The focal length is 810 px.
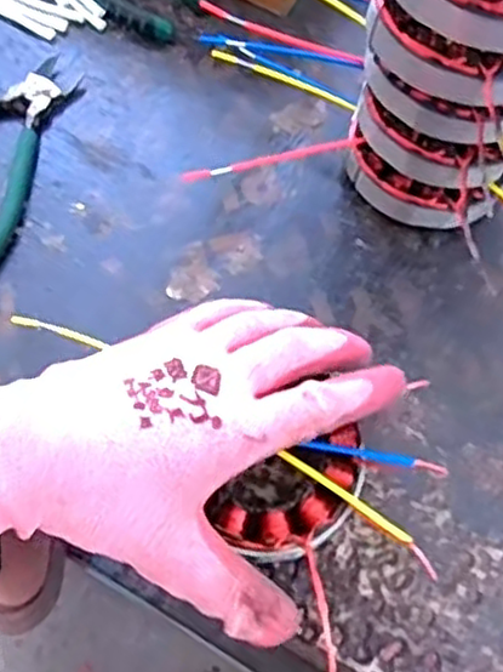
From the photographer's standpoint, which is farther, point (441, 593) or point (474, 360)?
point (474, 360)

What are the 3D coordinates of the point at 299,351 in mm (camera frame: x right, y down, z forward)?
(19, 5, 337)

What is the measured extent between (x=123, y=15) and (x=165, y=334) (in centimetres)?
24.8

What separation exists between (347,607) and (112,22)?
351 mm

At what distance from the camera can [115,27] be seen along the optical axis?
1.575 feet

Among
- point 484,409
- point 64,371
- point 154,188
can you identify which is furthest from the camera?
point 154,188

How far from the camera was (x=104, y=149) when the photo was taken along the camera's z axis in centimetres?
44.7

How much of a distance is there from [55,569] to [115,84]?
436 millimetres

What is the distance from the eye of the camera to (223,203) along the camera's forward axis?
0.436 m

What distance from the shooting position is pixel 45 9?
476mm

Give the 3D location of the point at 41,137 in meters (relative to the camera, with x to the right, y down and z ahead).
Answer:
(-0.118, -0.112, 0.441)

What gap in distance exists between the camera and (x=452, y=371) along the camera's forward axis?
41.0 centimetres

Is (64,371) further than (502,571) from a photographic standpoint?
No

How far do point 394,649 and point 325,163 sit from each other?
24.7 centimetres

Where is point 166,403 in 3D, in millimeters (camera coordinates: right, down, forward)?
(-32, 24, 303)

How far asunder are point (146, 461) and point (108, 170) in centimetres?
20.8

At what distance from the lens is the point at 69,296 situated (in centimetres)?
40.6

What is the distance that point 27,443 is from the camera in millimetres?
279

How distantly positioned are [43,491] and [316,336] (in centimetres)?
13.0

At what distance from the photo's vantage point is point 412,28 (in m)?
0.328

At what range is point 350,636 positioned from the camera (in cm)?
35.6

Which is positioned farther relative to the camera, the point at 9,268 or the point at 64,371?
the point at 9,268

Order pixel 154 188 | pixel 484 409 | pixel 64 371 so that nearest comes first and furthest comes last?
pixel 64 371
pixel 484 409
pixel 154 188
